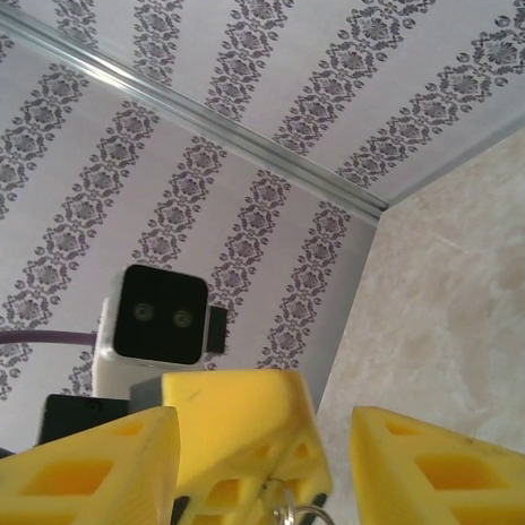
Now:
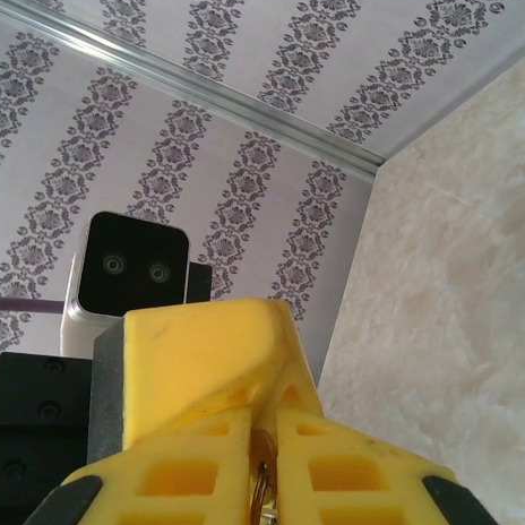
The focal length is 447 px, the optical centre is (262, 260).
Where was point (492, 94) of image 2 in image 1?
[494, 157]
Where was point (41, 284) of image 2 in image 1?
[53, 303]
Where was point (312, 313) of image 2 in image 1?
[312, 348]
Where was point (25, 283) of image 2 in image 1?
[38, 301]
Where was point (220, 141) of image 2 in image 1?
[233, 177]
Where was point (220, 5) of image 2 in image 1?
[246, 55]
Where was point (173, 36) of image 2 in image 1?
[199, 78]
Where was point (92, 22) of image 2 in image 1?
[122, 59]
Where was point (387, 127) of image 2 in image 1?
[393, 175]
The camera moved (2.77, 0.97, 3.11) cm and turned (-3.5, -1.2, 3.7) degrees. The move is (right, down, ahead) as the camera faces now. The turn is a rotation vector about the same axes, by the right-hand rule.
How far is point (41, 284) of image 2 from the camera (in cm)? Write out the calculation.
Match in image 1: (53, 303)
Lens distortion: small
Corrected for the turn = (53, 303) rotated by (3.5, 1.2, -3.7) degrees = (68, 288)
Shift in x = 68 − 41 = 27 px
Pixels from centre = 68 − 262 = -194 px
Depth = (focal length × move right − pixels from centre × move ahead) ÷ shift = (447 × 2.77 − (-194) × 3.11) ÷ 27 = (1238.19 − (-603.34)) ÷ 27 = 1841.53 ÷ 27 = 68.2 cm
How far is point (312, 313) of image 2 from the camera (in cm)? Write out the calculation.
Match in image 1: (312, 348)
Lens distortion: small
Corrected for the turn = (312, 348) rotated by (3.5, 1.2, -3.7) degrees = (326, 316)
Shift in x = 326 − 312 = 14 px
Pixels from centre = 326 − 262 = 64 px
Depth = (focal length × move right − pixels from centre × move ahead) ÷ shift = (447 × 2.77 − 64 × 3.11) ÷ 14 = (1238.19 − 199.04) ÷ 14 = 1039.15 ÷ 14 = 74.2 cm
